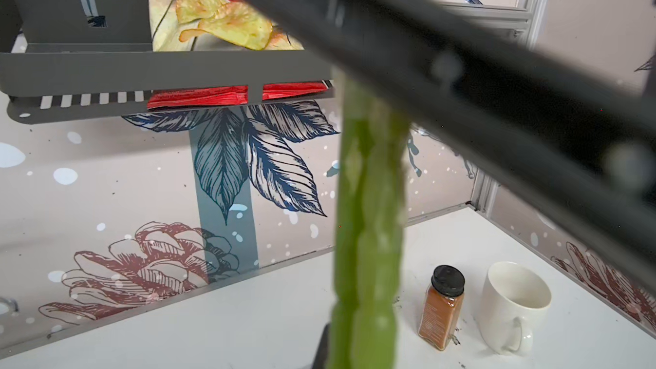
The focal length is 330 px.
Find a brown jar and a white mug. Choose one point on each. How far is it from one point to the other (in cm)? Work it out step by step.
Brown jar: at (447, 282), depth ≈ 44.1 cm
White mug: at (512, 313), depth ≈ 42.4 cm
Offset across the image ≈ 8.4 cm
Depth offset = 44.1 - 42.4 = 1.7 cm
Distance = √(offset across the image² + depth offset²) = √(8.4² + 1.7²) = 8.6 cm
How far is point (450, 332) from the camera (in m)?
0.464
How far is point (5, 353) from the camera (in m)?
0.438
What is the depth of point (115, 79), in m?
0.276
